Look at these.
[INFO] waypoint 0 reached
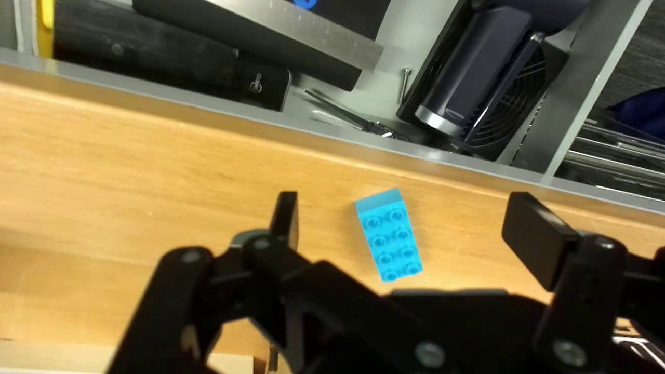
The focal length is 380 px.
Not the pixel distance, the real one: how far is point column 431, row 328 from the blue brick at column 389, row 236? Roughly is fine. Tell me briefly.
Around 0.20 metres.

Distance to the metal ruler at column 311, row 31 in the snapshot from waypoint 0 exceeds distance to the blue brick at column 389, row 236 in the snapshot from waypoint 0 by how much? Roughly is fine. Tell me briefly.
That's about 0.06 metres.

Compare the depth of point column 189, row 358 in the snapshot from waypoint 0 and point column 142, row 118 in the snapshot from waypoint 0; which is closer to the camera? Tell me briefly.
Point column 189, row 358 in the snapshot from waypoint 0 is nearer the lens.

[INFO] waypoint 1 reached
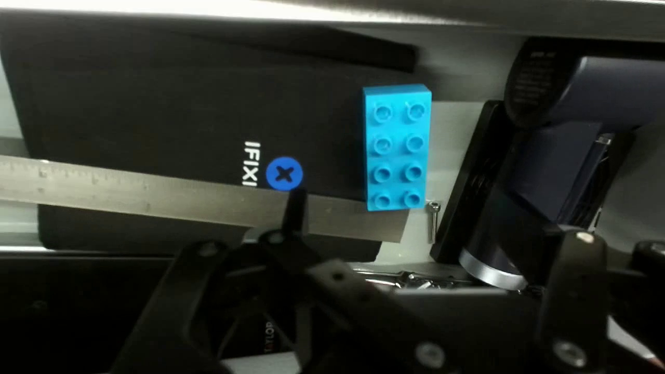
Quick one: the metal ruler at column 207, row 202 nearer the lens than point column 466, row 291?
No

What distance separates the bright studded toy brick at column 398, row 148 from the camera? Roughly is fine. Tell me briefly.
About 0.20 metres from the camera.

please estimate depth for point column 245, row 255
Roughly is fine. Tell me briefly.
0.11 metres from the camera.

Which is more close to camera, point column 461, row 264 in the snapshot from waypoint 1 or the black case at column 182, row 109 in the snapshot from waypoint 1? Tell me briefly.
The black case at column 182, row 109 in the snapshot from waypoint 1.

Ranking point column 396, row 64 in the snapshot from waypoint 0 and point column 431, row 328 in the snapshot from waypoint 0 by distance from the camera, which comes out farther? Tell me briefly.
Point column 396, row 64 in the snapshot from waypoint 0 sits farther back.

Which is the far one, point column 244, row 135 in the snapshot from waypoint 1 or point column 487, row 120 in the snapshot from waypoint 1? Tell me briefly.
Point column 487, row 120 in the snapshot from waypoint 1 is further.

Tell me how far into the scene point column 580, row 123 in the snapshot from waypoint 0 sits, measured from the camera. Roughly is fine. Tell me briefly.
It's roughly 0.35 metres from the lens.

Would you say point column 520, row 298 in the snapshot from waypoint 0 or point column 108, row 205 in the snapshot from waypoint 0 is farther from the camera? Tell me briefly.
Looks like point column 108, row 205 in the snapshot from waypoint 0.

